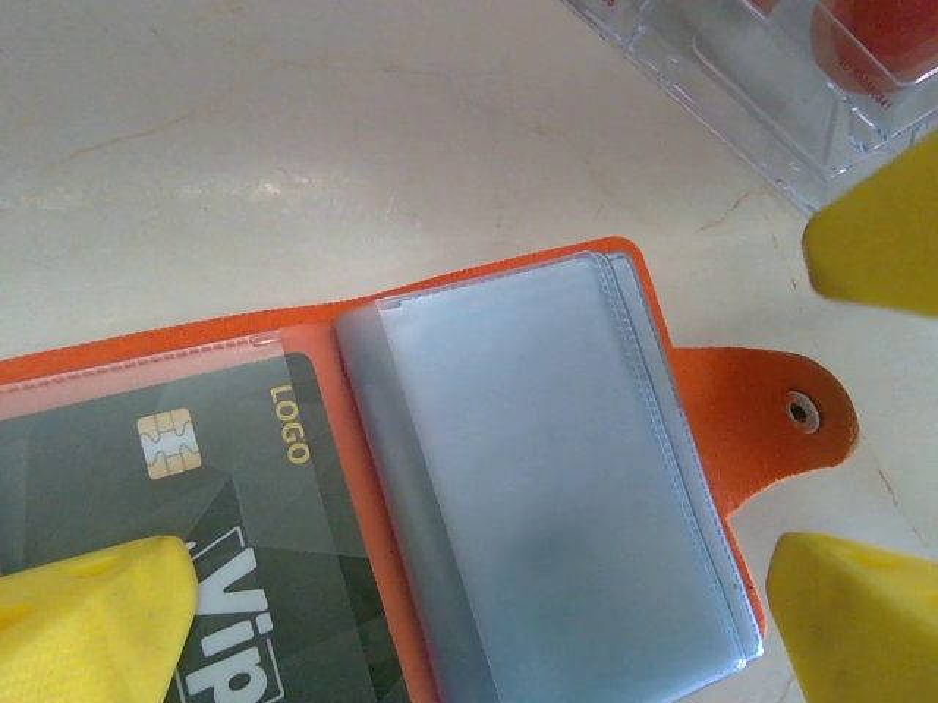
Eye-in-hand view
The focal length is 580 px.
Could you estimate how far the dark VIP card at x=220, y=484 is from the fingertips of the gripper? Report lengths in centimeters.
roughly 4.8 cm
